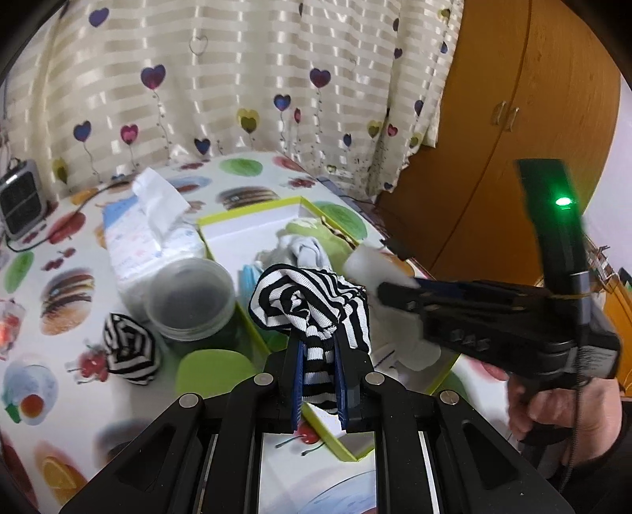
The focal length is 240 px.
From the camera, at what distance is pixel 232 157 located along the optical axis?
481mm

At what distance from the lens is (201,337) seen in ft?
0.469

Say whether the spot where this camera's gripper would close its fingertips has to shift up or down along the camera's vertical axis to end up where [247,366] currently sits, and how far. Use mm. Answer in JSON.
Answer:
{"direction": "down", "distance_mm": 21}

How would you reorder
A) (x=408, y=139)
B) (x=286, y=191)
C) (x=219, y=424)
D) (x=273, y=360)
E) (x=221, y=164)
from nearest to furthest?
(x=219, y=424), (x=273, y=360), (x=286, y=191), (x=221, y=164), (x=408, y=139)

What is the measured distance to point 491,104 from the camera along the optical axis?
0.532m

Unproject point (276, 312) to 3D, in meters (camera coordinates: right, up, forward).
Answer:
(-0.019, -0.021, 0.115)

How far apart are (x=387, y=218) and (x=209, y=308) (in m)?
1.052

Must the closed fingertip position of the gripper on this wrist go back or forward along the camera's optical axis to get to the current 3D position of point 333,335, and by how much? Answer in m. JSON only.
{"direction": "back", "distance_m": 0.021}

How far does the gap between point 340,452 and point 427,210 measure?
983 millimetres

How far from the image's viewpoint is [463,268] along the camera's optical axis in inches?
34.27

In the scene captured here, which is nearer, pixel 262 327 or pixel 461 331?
pixel 461 331

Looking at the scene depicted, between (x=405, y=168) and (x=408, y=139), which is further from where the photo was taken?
(x=405, y=168)

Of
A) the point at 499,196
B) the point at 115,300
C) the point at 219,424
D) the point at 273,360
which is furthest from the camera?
the point at 499,196

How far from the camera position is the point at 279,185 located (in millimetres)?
413

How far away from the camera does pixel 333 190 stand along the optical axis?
30.26 inches

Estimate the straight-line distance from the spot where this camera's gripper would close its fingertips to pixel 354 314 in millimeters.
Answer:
24

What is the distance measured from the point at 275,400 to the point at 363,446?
0.135 m

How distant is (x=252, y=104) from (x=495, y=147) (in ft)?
2.624

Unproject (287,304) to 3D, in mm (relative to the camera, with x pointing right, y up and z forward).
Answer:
(-13, -17, 113)

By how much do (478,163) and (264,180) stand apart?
0.767 meters

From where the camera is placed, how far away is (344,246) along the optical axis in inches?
10.10

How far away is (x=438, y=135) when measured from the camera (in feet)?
2.490

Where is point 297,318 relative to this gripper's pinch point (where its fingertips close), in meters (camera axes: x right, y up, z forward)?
(-0.008, 0.012, -0.022)

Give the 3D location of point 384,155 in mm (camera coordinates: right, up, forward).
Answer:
(275, 445, 863)

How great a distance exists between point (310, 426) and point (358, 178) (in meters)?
0.889

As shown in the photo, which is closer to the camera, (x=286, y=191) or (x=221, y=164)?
(x=286, y=191)

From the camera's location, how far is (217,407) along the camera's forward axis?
66 millimetres
